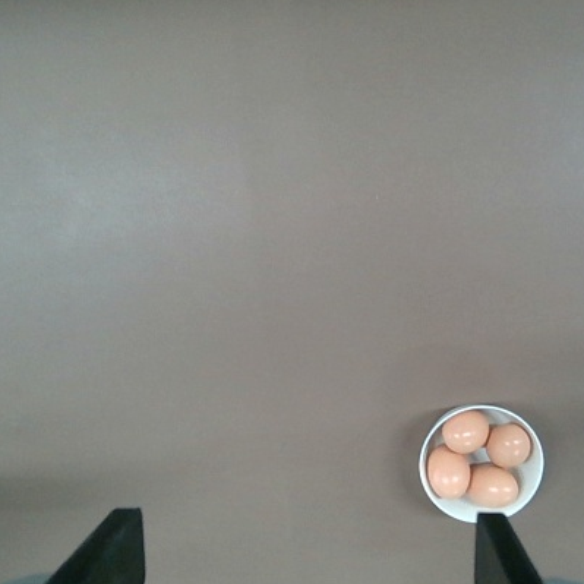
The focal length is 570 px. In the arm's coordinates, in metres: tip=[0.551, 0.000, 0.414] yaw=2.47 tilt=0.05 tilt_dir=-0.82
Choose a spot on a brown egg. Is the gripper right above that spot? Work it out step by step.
Brown egg: pixel (447, 469)
Spot straight below the gripper: (356, 332)
Error right in the picture ~ 0.087 m
Error up in the picture ~ -0.127 m
Picture right, in the arm's axes = (cos(yaw), sin(yaw)) = (cos(2.47), sin(2.47)) = (-0.783, 0.622)
Picture up, in the arm's axes = (-sin(yaw), cos(yaw)) = (-0.622, -0.783)
Move = error right * picture right + error up * picture up = 0.087 * (-0.783, 0.622) + (-0.127) * (-0.622, -0.783) = (0.011, 0.154) m
New position = tip + move = (0.551, 0.000) + (0.011, 0.154) = (0.562, 0.154) m
Distance to move = sqrt(0.011**2 + 0.154**2) = 0.154 m
Lined up (within 0.02 m)? 0.154 >= 0.02, so no
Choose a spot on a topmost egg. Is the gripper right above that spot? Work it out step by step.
Topmost egg: pixel (467, 429)
Spot straight below the gripper: (356, 332)
Error right in the picture ~ 0.105 m
Error up in the picture ~ -0.087 m
Picture right, in the arm's axes = (cos(yaw), sin(yaw)) = (cos(2.47), sin(2.47)) = (-0.783, 0.622)
Picture up, in the arm's axes = (-sin(yaw), cos(yaw)) = (-0.622, -0.783)
Move = error right * picture right + error up * picture up = 0.105 * (-0.783, 0.622) + (-0.087) * (-0.622, -0.783) = (-0.028, 0.133) m
New position = tip + move = (0.551, 0.000) + (-0.028, 0.133) = (0.523, 0.133) m
Distance to move = sqrt((-0.028)**2 + 0.133**2) = 0.136 m
Lined up (within 0.02 m)? 0.136 >= 0.02, so no
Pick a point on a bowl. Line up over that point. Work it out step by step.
Bowl: pixel (529, 473)
Spot straight below the gripper: (356, 332)
Error right in the picture ~ 0.168 m
Error up in the picture ~ -0.136 m
Picture right, in the arm's axes = (cos(yaw), sin(yaw)) = (cos(2.47), sin(2.47)) = (-0.783, 0.622)
Picture up, in the arm's axes = (-sin(yaw), cos(yaw)) = (-0.622, -0.783)
Move = error right * picture right + error up * picture up = 0.168 * (-0.783, 0.622) + (-0.136) * (-0.622, -0.783) = (-0.047, 0.211) m
New position = tip + move = (0.551, 0.000) + (-0.047, 0.211) = (0.504, 0.211) m
Distance to move = sqrt((-0.047)**2 + 0.211**2) = 0.216 m
Already lined up (within 0.02 m)? 0.216 >= 0.02, so no
